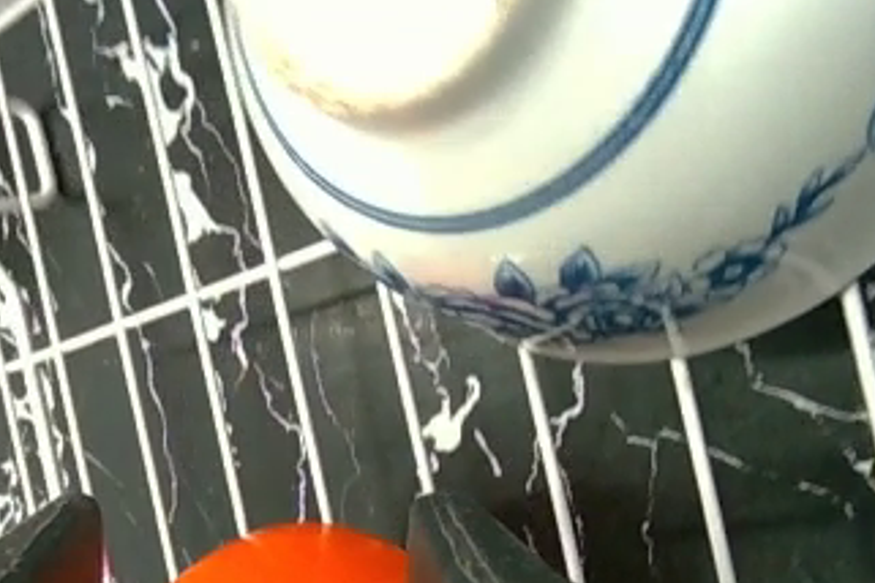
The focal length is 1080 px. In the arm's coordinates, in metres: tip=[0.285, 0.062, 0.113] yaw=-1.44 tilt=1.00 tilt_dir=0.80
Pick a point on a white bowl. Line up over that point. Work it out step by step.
White bowl: at (628, 25)
Going straight down, the gripper lands at: (603, 418)
Gap right in the image ≈ 0.049 m
Gap up in the image ≈ 0.060 m
Image right, in the arm's axes = (cos(yaw), sin(yaw)) = (cos(-1.44), sin(-1.44)) = (0.130, -0.991)
Image up, in the arm's axes = (-sin(yaw), cos(yaw)) = (0.991, 0.130)
Move = gap right × image right + gap up × image up = 0.049 × (0.130, -0.991) + 0.060 × (0.991, 0.130) = (0.066, -0.041) m
Goal = tip + move = (0.285, 0.062) + (0.066, -0.041) = (0.351, 0.021) m
Distance to move = √(0.066² + (-0.041)²) = 0.078 m
Lined up before the move (within 0.02 m)? 0.078 ≥ 0.02, so no
